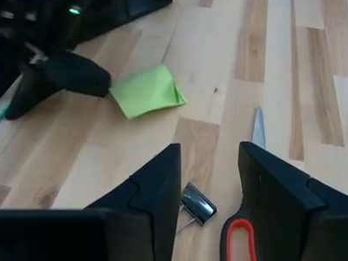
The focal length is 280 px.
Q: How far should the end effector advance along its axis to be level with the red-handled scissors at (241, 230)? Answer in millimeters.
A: ~92 millimeters
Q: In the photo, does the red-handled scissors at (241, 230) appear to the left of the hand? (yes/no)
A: no
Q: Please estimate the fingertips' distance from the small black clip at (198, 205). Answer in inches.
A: ~6 inches
